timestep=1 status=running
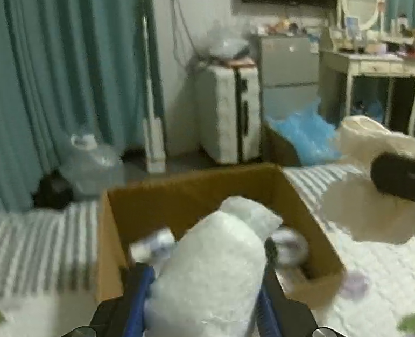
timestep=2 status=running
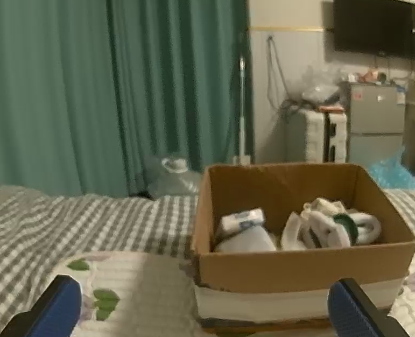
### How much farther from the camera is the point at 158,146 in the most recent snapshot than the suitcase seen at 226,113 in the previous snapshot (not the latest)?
38 centimetres

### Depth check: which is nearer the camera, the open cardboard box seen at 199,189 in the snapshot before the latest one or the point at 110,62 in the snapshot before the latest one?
the open cardboard box seen at 199,189 in the snapshot before the latest one

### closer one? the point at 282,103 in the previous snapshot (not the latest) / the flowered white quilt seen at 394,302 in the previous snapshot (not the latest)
the flowered white quilt seen at 394,302 in the previous snapshot (not the latest)

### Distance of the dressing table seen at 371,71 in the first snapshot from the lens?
186 centimetres

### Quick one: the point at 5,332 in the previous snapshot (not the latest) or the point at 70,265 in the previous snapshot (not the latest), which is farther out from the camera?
the point at 70,265 in the previous snapshot (not the latest)

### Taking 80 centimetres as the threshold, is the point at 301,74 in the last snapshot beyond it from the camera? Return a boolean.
true

